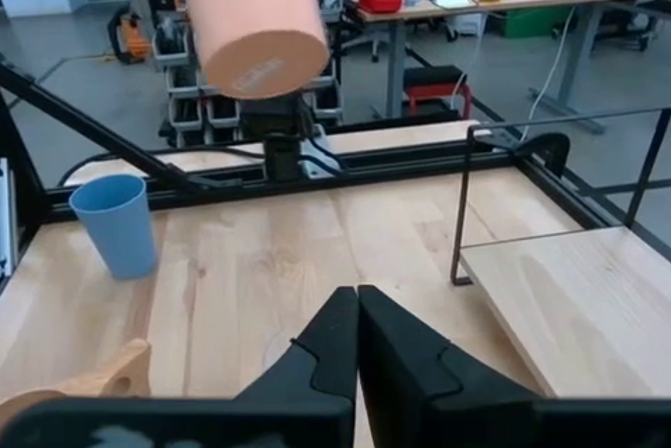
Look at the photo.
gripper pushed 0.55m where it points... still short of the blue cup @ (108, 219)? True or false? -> False
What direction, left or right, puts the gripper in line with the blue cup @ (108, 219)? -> left
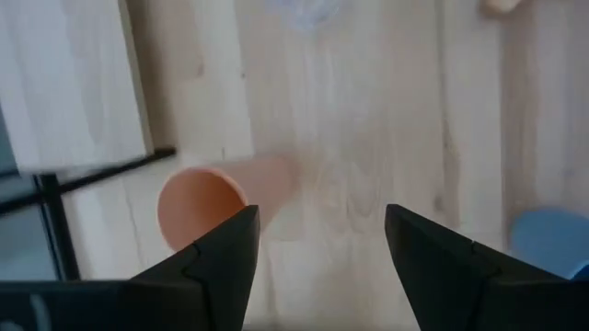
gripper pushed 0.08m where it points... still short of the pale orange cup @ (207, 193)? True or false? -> True
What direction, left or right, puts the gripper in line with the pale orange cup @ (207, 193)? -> left
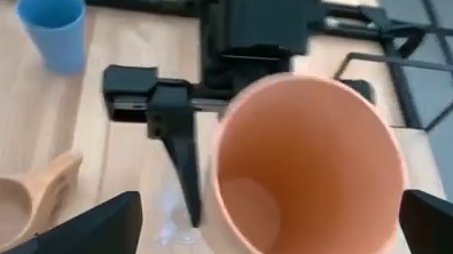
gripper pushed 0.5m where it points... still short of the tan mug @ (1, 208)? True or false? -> False
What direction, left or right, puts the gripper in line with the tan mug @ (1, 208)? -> left
